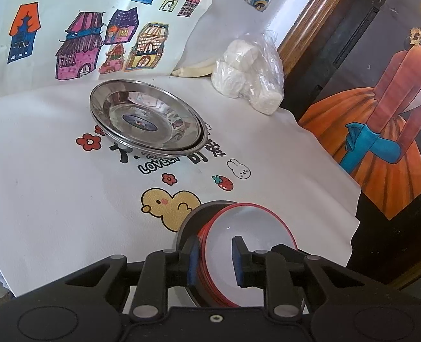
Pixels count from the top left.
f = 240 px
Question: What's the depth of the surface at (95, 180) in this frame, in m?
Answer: Approximately 0.227 m

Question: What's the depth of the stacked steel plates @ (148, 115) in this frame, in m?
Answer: Approximately 0.340 m

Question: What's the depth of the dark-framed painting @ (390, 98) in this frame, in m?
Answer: Approximately 0.691 m

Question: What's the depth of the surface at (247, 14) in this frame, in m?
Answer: Approximately 0.536 m

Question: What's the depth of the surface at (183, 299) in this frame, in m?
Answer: Approximately 0.176 m

